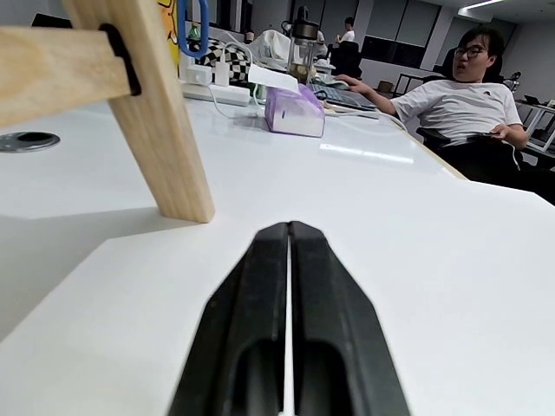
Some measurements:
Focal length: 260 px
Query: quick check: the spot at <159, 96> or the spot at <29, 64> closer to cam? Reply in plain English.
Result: The spot at <29, 64>, I think.
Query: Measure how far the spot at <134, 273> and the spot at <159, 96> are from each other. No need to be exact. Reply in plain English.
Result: My estimate is 4 inches.
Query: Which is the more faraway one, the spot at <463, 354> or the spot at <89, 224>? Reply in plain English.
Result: I'd go with the spot at <89, 224>.
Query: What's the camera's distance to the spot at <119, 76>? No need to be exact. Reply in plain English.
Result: Estimated at 5 inches.
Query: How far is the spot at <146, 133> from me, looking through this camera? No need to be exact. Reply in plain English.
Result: 6 inches from the camera.
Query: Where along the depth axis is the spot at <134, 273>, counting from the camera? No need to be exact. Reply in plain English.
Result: Estimated at 6 inches.
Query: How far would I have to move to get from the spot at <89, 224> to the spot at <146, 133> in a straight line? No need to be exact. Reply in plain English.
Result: About 3 inches.
